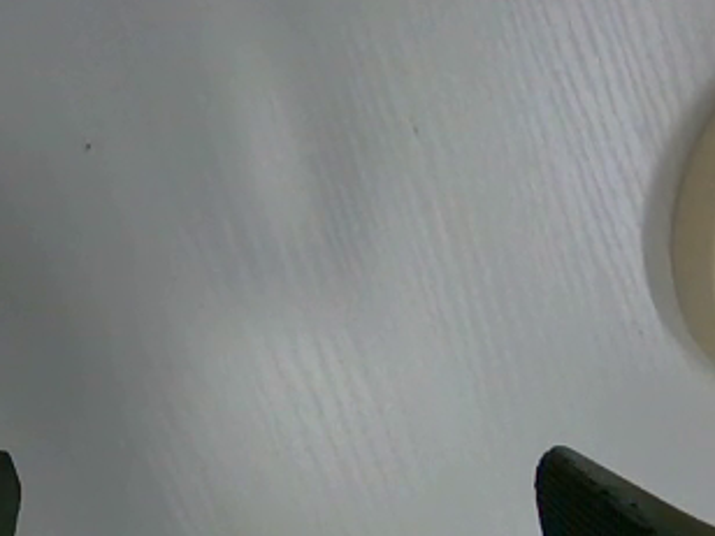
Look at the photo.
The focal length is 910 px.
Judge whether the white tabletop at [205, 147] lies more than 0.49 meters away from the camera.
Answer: nope
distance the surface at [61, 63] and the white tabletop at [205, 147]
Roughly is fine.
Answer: 0.04 meters
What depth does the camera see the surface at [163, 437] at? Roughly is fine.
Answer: 0.25 meters
